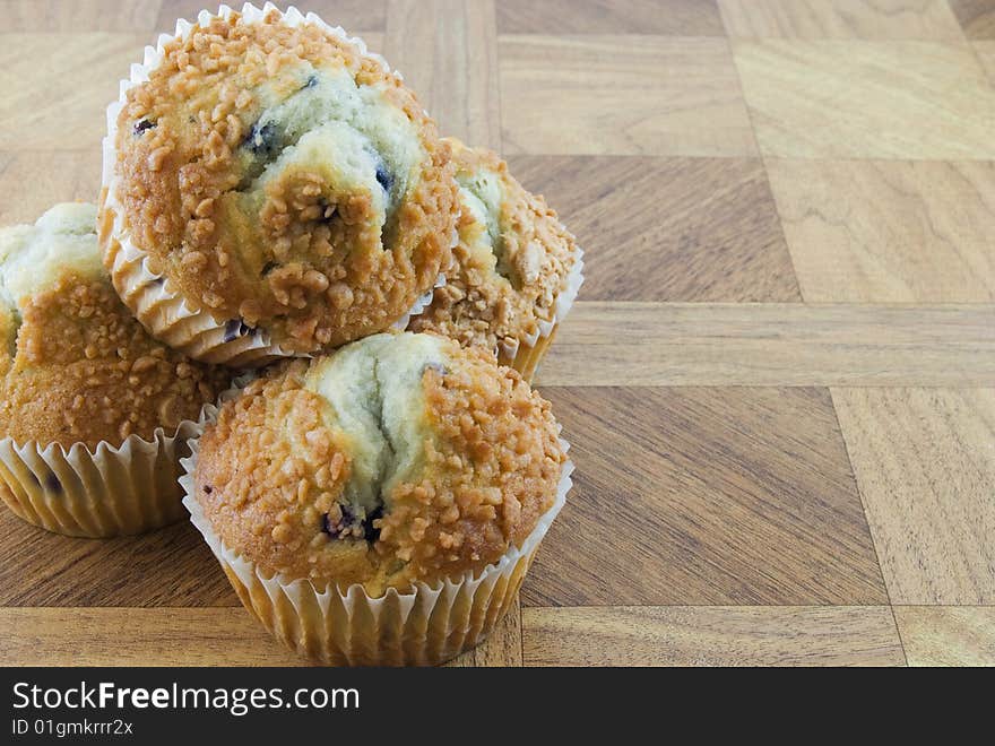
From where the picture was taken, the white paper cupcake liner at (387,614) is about 14.3 inches away.
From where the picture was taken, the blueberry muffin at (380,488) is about 13.9 inches away.
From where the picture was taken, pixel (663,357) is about 18.3 inches away.
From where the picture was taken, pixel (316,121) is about 14.0 inches away.
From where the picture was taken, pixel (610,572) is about 16.1 inches away.
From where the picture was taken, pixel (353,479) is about 13.9 inches away.
